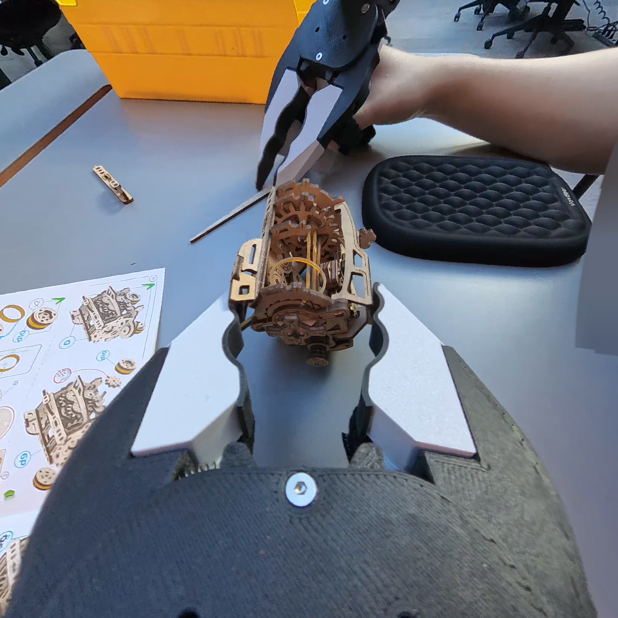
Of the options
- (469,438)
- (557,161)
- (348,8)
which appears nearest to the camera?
(469,438)

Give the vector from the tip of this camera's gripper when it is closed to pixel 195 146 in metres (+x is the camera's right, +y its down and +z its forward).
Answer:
(-0.135, -0.180, 0.158)

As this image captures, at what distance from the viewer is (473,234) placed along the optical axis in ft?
0.66

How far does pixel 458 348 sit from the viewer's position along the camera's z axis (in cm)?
17.5

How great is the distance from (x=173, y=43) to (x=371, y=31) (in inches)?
10.59

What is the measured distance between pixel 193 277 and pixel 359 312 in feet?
0.48

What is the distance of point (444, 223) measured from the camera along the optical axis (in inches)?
8.20

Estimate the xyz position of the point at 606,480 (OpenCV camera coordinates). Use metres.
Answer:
(0.155, 0.089, 0.135)

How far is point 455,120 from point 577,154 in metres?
0.12

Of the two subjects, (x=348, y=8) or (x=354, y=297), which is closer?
(x=354, y=297)

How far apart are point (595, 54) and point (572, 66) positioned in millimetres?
19

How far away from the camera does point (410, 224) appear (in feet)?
0.69

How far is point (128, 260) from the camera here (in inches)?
8.66

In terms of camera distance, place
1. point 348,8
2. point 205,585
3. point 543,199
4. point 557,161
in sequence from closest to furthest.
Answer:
point 205,585
point 348,8
point 543,199
point 557,161

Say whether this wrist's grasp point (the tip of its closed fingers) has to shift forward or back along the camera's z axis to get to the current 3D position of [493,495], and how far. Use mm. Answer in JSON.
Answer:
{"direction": "back", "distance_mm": 100}

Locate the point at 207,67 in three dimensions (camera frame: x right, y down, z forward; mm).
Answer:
(-129, -308, 330)

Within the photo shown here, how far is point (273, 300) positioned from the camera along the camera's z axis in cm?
11.5

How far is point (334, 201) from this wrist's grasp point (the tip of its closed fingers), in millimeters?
50

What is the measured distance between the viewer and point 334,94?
21.0 cm

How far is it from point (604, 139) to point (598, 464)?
27.8 centimetres

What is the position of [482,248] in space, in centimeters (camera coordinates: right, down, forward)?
(13.4, -4.7, 20.1)

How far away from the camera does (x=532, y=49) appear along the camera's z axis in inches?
92.89

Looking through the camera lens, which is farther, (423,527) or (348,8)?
(348,8)

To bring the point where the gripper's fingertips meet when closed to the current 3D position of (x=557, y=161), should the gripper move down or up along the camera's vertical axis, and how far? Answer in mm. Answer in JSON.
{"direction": "up", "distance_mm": 135}

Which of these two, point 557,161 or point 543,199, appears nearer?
point 543,199

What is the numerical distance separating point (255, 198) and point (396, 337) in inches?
8.62

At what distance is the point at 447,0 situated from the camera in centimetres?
327.4
